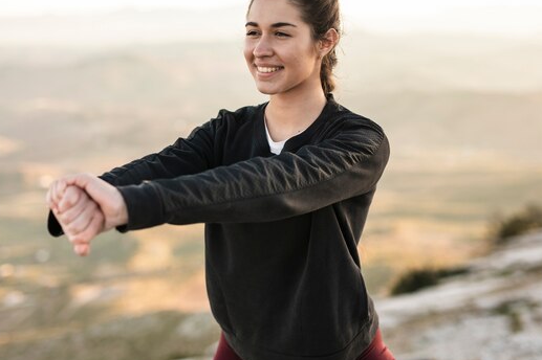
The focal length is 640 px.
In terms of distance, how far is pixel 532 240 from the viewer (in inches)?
372

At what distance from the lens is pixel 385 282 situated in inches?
623

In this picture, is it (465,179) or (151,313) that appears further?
(465,179)

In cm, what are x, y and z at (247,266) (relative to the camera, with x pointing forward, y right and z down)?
(205, -7, 28)

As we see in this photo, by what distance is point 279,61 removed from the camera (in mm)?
2098

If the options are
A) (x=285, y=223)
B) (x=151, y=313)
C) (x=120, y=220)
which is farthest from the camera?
(x=151, y=313)

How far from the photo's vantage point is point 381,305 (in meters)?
7.15

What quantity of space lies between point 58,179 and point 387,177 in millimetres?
77760

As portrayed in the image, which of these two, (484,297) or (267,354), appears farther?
(484,297)

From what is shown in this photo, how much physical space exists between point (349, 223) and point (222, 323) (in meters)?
0.61

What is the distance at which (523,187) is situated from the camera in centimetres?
5306

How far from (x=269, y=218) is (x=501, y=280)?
238 inches

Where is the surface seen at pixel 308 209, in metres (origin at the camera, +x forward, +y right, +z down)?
(1.72, 0.10, 0.08)

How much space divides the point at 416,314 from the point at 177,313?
259 inches

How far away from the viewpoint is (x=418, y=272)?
9331mm

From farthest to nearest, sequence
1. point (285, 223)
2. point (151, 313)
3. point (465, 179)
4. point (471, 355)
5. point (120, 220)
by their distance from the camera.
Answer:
point (465, 179)
point (151, 313)
point (471, 355)
point (285, 223)
point (120, 220)

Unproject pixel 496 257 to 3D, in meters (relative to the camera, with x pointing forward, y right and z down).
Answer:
(8.86, 3.09, 1.07)

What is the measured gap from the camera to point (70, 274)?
42524 millimetres

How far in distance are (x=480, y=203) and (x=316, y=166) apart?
5326 centimetres

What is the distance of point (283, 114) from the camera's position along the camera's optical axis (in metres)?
2.19

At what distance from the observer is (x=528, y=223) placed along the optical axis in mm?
11952

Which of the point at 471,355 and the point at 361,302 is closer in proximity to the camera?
the point at 361,302

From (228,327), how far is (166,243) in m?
42.7
